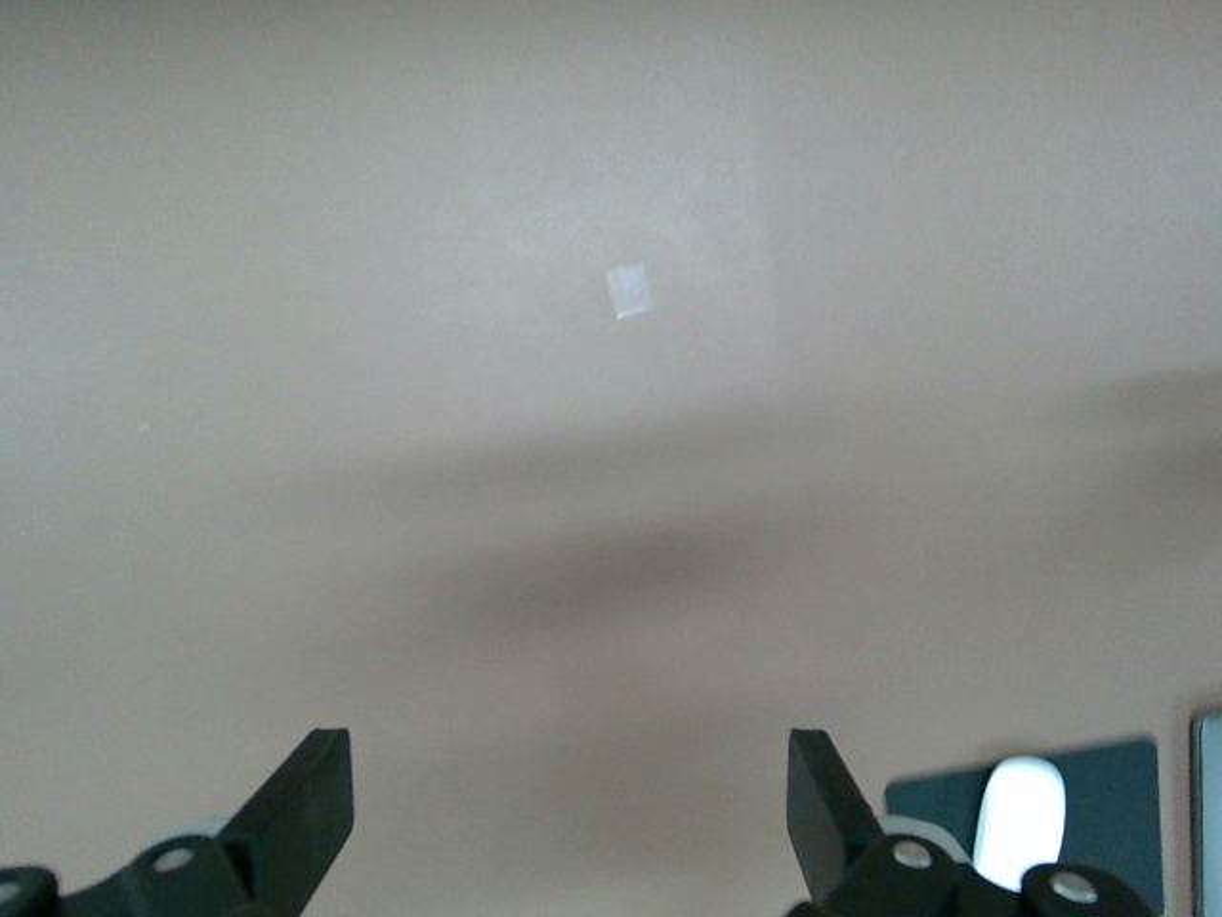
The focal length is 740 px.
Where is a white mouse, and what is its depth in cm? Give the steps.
Location: (1022, 812)
Edges: (978, 815), (1065, 830)
Size in pixels = sqrt((1065 - 978)^2 + (830 - 815)^2) = 88 px
Real size: about 6.3 cm
Depth = focal length * real size / size in pixels = 740 * 6.3 / 88 = 53.0 cm
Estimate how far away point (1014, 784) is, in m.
0.534
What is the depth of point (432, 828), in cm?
54.0
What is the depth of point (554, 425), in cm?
48.7
